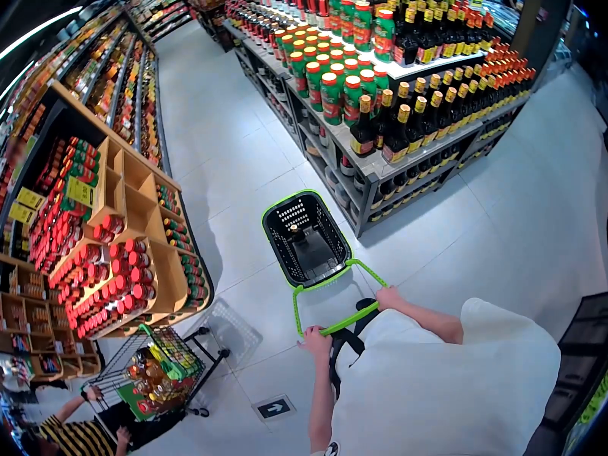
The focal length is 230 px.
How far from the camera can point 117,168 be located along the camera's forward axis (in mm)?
1168

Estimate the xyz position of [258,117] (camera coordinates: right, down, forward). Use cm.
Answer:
(-47.6, -116.9, 223.2)

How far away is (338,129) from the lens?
37.01 inches

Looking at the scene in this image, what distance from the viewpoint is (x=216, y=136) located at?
2345 millimetres

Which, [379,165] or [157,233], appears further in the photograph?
[157,233]

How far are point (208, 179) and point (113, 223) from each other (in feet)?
4.40

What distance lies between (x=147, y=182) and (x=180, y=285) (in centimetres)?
87.1

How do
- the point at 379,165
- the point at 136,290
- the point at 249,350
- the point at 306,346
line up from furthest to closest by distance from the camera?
1. the point at 249,350
2. the point at 136,290
3. the point at 379,165
4. the point at 306,346

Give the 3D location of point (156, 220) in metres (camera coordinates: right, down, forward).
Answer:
(-1.047, -0.049, 1.411)

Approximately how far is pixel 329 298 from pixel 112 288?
55.83 inches

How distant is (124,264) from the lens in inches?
39.67

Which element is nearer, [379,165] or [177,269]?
[379,165]

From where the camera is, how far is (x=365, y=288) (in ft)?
5.08

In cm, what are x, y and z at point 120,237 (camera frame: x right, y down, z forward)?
(-104.7, 6.0, 102.4)

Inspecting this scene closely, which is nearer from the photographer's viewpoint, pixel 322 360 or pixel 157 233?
pixel 322 360

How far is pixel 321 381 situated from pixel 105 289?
1259mm

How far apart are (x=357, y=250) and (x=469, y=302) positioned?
54.95 inches

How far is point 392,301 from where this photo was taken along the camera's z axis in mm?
664

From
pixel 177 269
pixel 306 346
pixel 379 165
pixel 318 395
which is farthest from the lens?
pixel 177 269

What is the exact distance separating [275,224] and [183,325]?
115.9 centimetres

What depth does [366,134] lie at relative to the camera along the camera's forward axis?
2.561 ft

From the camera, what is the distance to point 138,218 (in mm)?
1418

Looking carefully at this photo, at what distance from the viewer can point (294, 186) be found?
1.89 meters
